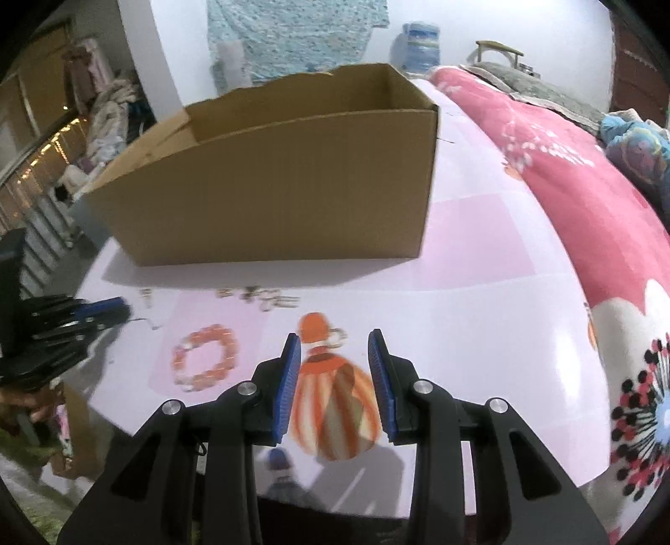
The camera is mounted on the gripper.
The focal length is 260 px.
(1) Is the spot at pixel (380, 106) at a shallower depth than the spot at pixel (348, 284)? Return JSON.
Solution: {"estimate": false}
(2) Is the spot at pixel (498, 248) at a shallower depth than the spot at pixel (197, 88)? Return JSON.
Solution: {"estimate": true}
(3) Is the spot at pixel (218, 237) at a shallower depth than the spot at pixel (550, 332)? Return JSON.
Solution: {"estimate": false}
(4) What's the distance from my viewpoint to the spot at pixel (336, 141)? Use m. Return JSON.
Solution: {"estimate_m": 0.117}
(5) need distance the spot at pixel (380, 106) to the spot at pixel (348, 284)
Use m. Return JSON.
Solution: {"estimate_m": 0.243}
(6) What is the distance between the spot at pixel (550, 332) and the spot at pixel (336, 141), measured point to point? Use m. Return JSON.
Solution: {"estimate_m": 0.171}
